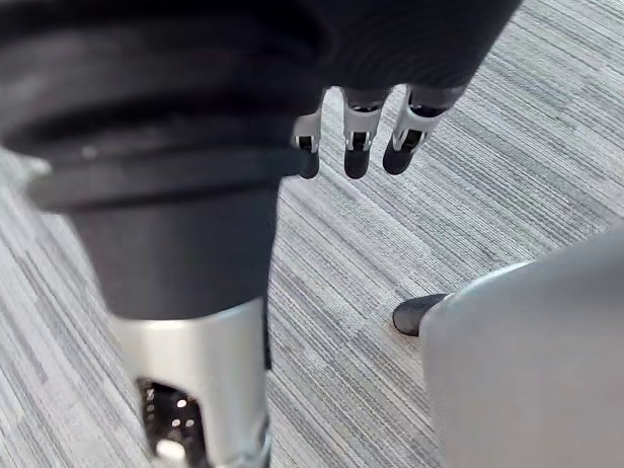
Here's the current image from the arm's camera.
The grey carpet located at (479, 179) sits 61.3 cm from the camera.
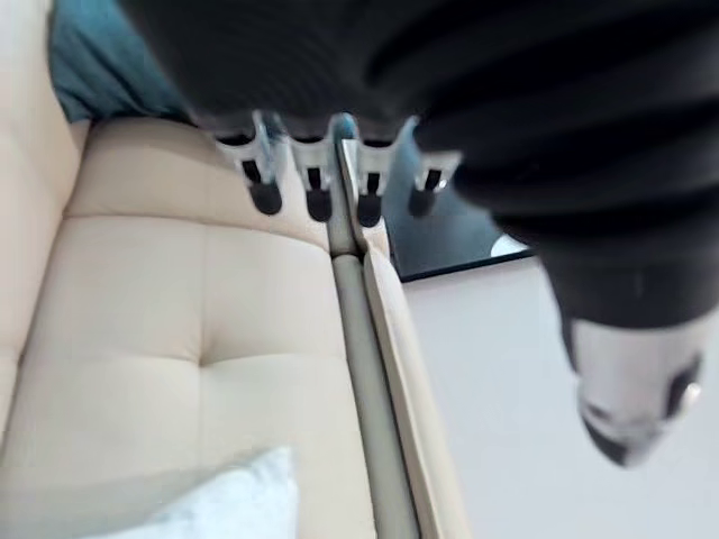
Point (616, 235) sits 8.9 cm from the camera.
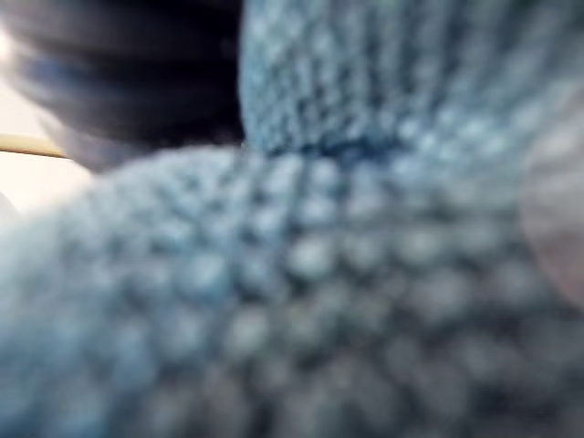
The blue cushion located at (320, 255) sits 3.9 cm from the camera.
